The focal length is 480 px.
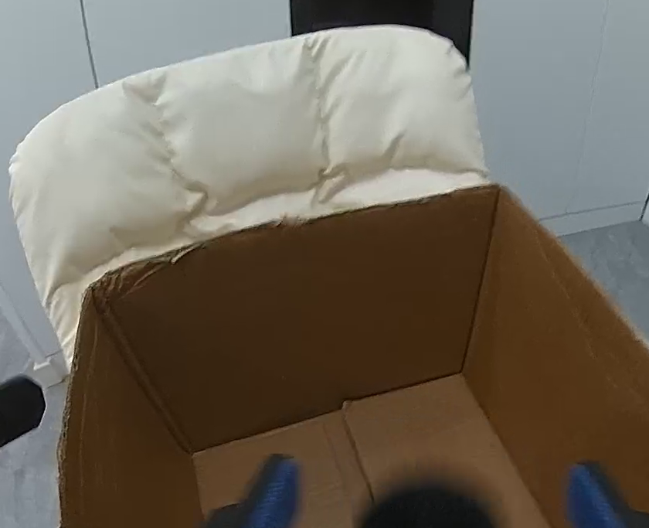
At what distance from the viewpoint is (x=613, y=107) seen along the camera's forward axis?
3.575ft

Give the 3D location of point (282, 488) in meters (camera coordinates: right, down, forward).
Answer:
(-0.011, 0.047, 0.094)

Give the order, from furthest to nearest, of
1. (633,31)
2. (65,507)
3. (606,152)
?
(606,152)
(633,31)
(65,507)

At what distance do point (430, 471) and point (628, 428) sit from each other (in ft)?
0.646

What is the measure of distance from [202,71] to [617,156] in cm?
123.2

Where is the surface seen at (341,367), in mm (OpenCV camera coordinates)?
(14, 88, 403)

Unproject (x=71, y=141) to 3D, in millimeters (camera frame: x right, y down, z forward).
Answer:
(-256, -127, 416)

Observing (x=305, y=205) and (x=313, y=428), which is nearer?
(x=313, y=428)

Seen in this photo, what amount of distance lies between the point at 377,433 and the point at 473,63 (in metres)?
0.852

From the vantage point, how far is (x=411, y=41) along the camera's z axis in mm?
493

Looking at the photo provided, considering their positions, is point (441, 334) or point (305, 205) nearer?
point (441, 334)

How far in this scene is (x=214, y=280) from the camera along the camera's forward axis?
1.024 feet

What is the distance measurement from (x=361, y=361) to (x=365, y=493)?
11.6cm

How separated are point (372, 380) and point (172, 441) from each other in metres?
0.191

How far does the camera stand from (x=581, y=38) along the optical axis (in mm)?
948

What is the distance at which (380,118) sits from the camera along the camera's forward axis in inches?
19.57

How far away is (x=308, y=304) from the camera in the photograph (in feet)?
1.142

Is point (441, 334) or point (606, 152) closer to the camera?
point (441, 334)

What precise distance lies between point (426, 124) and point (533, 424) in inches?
12.76

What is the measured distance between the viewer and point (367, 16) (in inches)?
33.40

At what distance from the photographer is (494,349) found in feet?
1.253

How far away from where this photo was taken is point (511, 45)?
93.9 centimetres

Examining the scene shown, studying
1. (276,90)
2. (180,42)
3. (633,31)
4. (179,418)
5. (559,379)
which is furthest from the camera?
(633,31)
